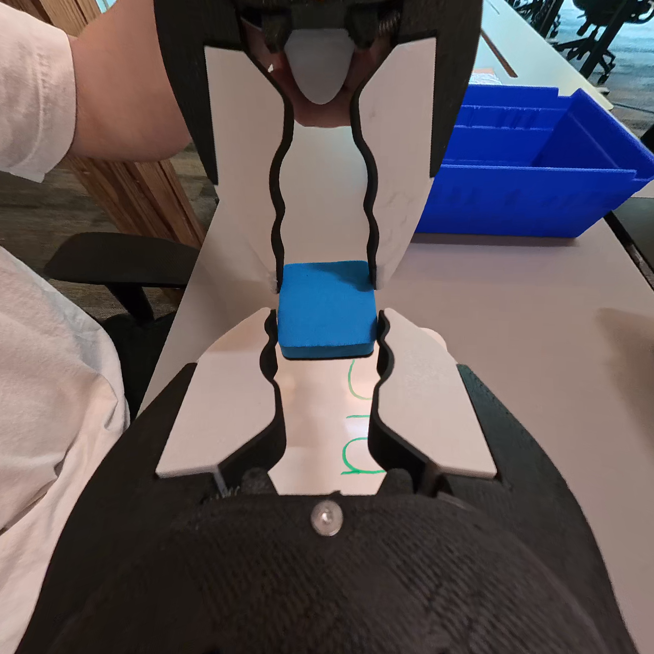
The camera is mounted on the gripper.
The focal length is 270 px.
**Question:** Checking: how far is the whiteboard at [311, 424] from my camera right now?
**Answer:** The camera is 25.5 cm from the whiteboard at [311, 424].

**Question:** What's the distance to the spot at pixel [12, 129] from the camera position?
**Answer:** I'd estimate 22.9 cm.

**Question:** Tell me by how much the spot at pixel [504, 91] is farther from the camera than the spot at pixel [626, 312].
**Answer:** Close to 7.5 cm.

